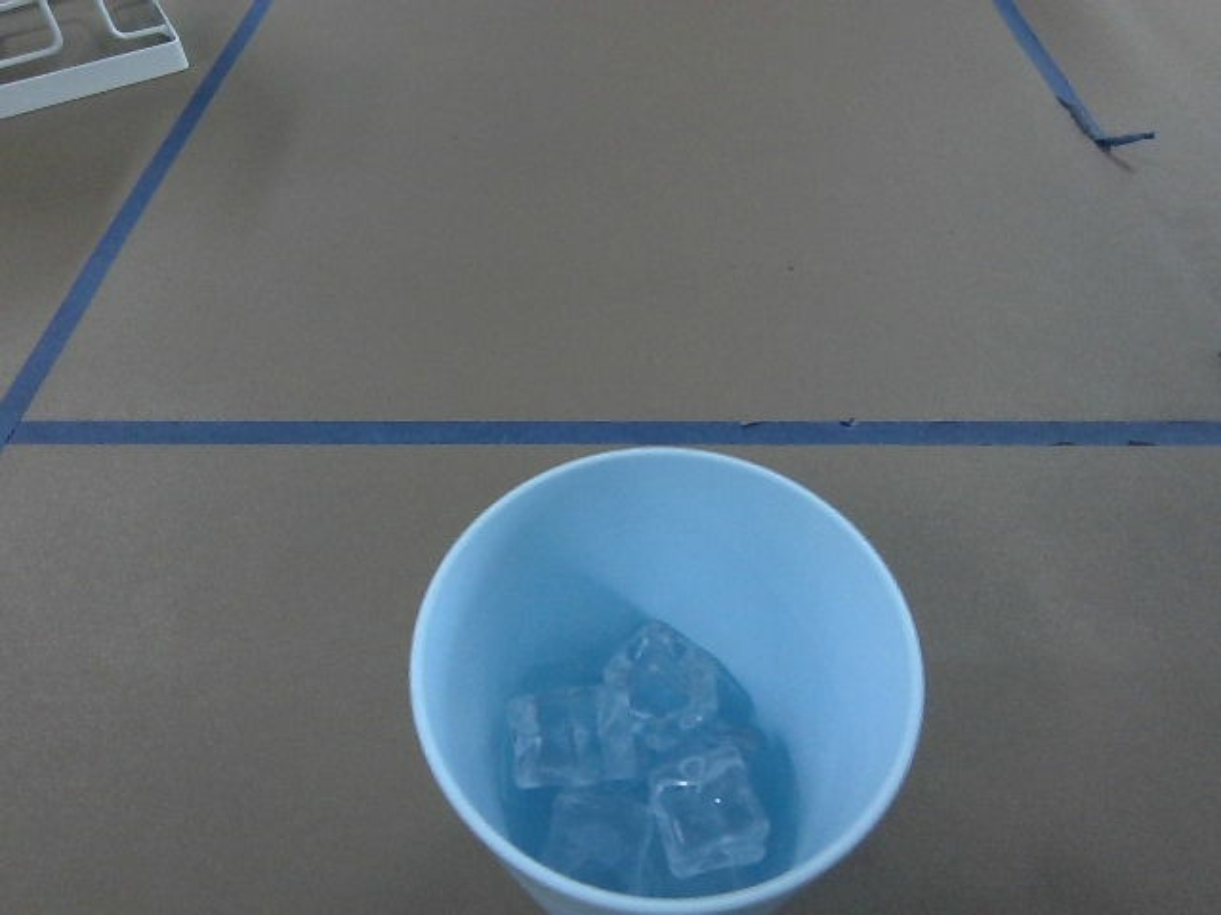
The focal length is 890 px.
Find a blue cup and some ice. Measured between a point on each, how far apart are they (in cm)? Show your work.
Blue cup: pixel (697, 542), depth ≈ 17.2 cm
Ice: pixel (714, 828), depth ≈ 16.9 cm
Offset in the image plane ≈ 5.4 cm
Depth offset = 17.2 - 16.9 = 0.3 cm
Total distance = √(offset in the image plane² + depth offset²) = √(5.4² + 0.3²) = 5.4 cm
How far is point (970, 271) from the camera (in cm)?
32.6
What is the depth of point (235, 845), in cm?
19.8
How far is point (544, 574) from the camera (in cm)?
16.5
